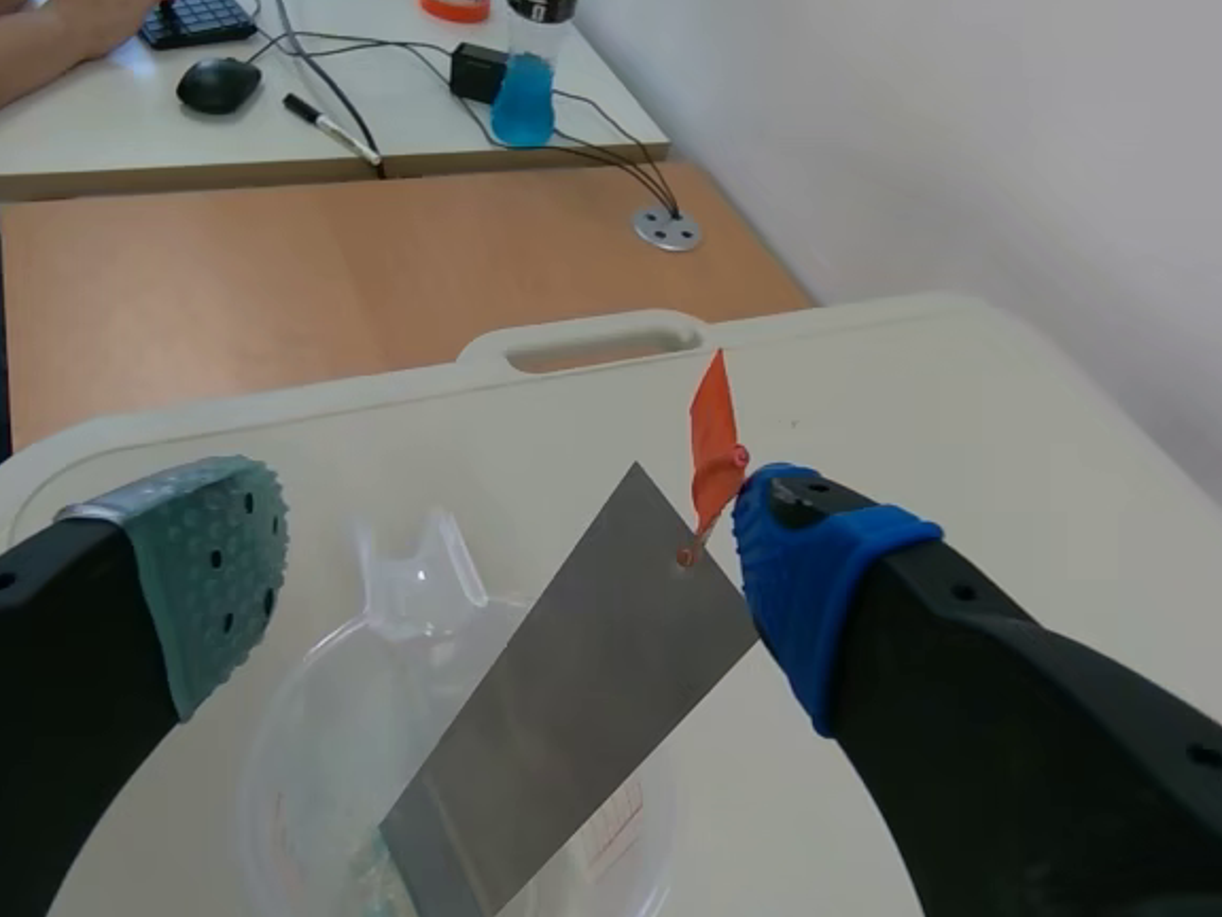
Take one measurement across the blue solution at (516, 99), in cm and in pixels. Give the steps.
Real span ≈ 6.1 cm
Endpoints: (495, 99), (552, 99)
Apparent span = 552 - 495 = 57 px
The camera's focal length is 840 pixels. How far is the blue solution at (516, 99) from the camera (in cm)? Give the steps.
Depth = focal length × real span / apparent span = 840 × 6.1 / 57 = 89.9 cm
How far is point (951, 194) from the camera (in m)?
0.671
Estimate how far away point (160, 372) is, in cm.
63.2
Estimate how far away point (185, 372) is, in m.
0.636
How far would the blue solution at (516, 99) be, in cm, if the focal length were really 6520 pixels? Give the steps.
Depth = focal length × real span / apparent span = 6520 × 6.1 / 57 = 697.8 cm
